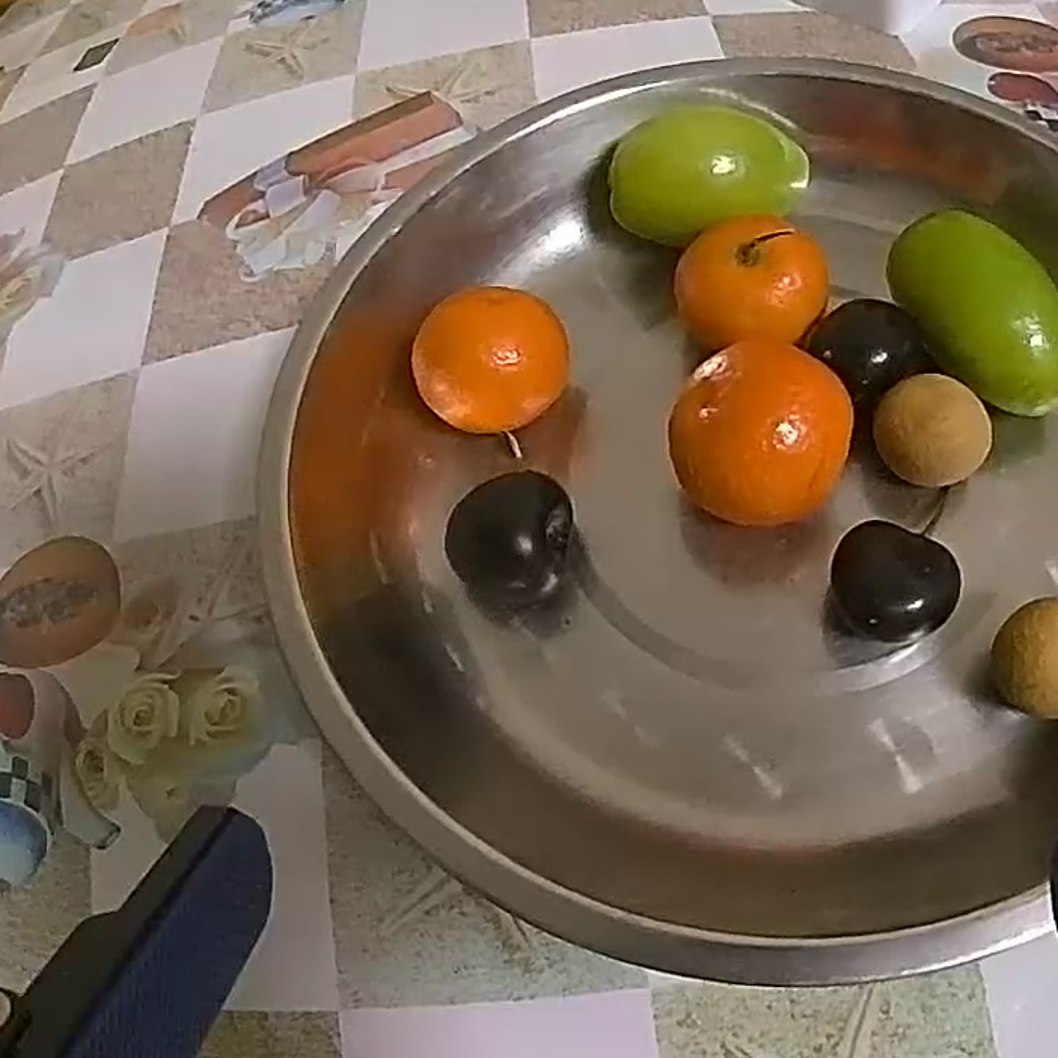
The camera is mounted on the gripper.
Would a sleeve tailored to the dark fruit @ (888, 579) be too loose on the steel bowl @ (671, 769)? Answer in JSON.
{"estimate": "no"}
If the dark fruit @ (888, 579) were set centered on the steel bowl @ (671, 769), would some of the steel bowl @ (671, 769) still show around it when seen from above? Answer in JSON.
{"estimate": "yes"}
Hit the dark fruit @ (888, 579) sideways toward the nearest side edge of the frame. Which way is that, left or right? Answer in JSON.
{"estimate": "right"}
If a pan meant to centre the dark fruit @ (888, 579) went the wrong way, which edge of the view would the dark fruit @ (888, 579) drift toward, left or right? Answer in JSON.
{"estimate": "right"}
